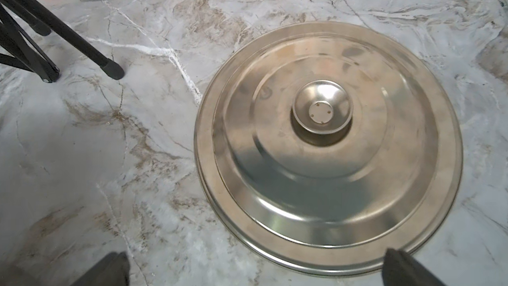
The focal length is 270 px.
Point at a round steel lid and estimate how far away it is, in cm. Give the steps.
Pixel: (330, 146)
Edge pixels: (214, 208), (441, 87)
Size in pixels = √((441 − 214)² + (208 − 87)²) = 257 px
Actual size ≈ 25.4 cm
Distance = focal length × actual size ÷ size in pixels = 270 × 25.4 ÷ 257 = 26.7 cm
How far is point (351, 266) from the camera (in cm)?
21.8
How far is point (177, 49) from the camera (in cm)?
36.1
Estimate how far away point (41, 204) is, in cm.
28.2
